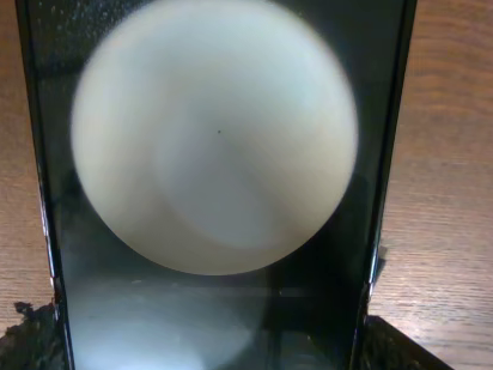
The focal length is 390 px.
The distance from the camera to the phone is 8.7 centimeters.
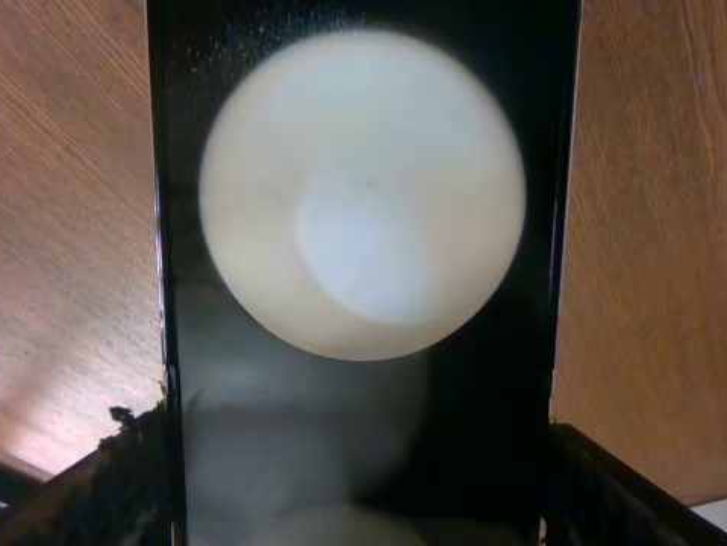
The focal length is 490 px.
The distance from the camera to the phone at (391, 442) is 9.1 centimeters.
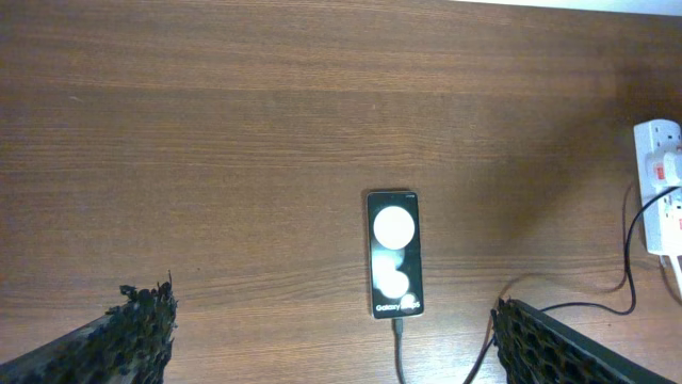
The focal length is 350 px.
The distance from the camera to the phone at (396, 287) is 45.5 centimeters.
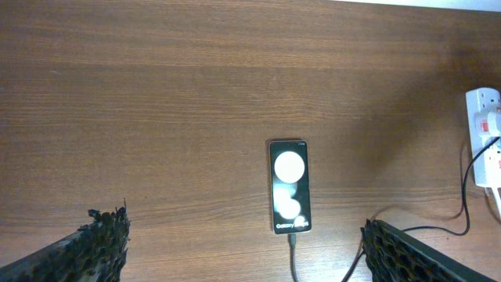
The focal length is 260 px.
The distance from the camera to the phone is 46.2 centimeters.
